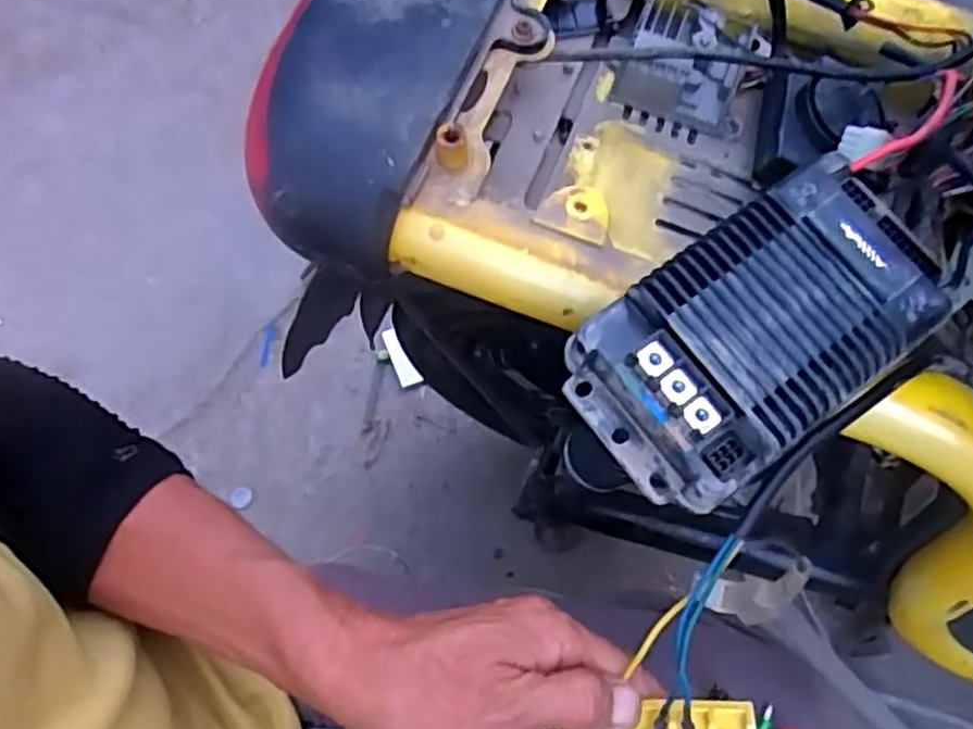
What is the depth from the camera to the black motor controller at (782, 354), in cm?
32.8
